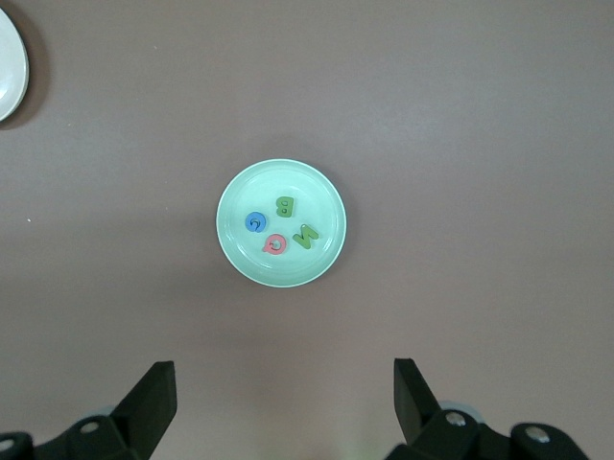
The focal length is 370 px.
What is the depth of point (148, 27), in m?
0.551
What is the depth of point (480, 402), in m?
0.623
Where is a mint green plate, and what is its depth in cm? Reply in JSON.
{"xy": [280, 222], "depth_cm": 58.5}
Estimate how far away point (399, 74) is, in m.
0.540
